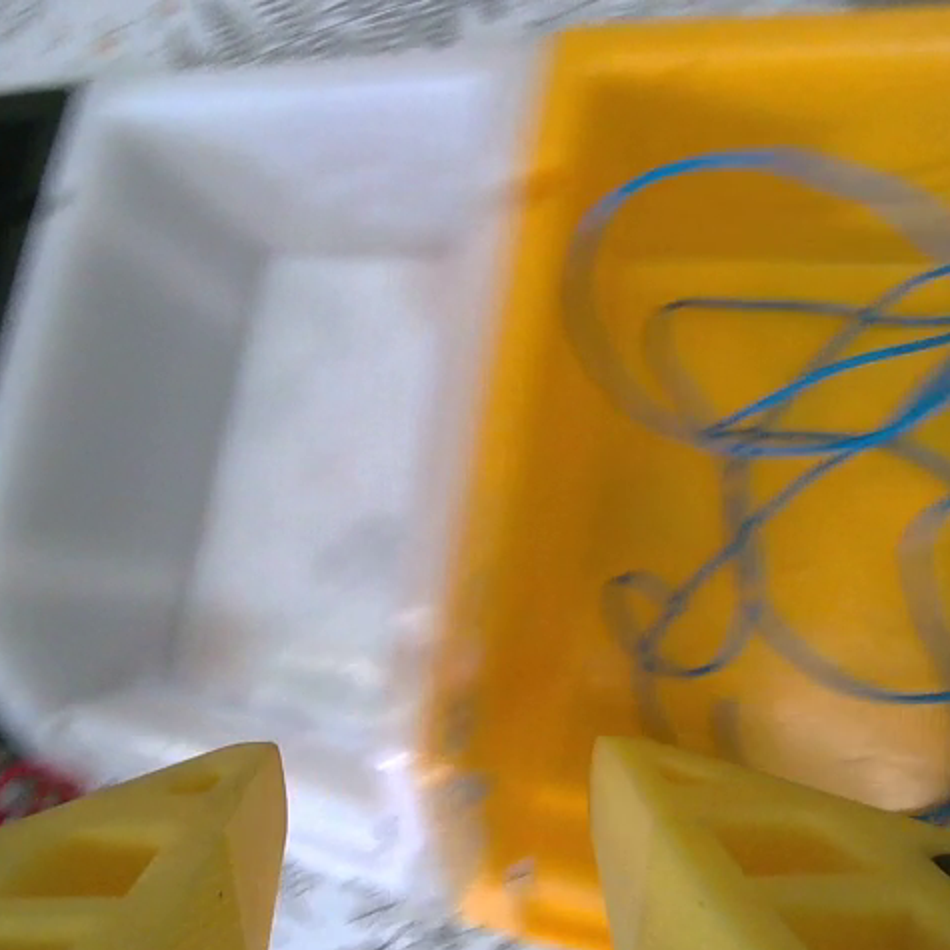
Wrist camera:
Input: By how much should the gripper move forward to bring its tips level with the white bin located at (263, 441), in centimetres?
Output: 16.0 cm
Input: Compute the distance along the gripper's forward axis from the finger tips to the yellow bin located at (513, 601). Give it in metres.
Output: 0.048 m
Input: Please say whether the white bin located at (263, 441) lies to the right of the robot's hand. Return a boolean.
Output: false
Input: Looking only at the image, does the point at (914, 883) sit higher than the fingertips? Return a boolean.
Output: false
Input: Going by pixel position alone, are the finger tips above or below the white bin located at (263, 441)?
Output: below
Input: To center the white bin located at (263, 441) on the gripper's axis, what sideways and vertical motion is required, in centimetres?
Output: 5.2 cm to the left, then 2.2 cm down
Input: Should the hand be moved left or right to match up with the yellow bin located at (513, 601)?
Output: right
